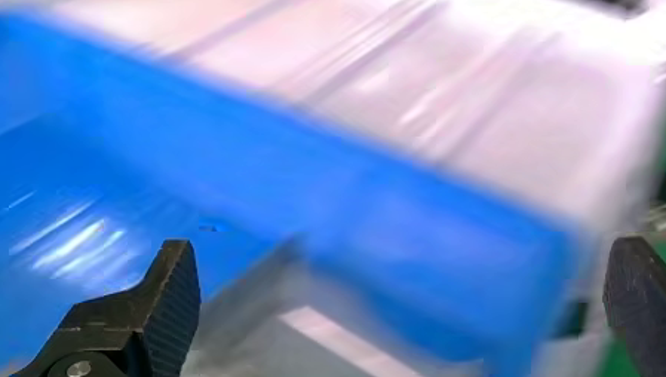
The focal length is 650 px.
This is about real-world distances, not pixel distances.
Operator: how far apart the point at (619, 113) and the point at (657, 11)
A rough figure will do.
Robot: 0.14 m
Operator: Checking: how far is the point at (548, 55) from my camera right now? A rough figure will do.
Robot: 0.52 m
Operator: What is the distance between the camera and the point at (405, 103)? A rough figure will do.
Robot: 0.48 m
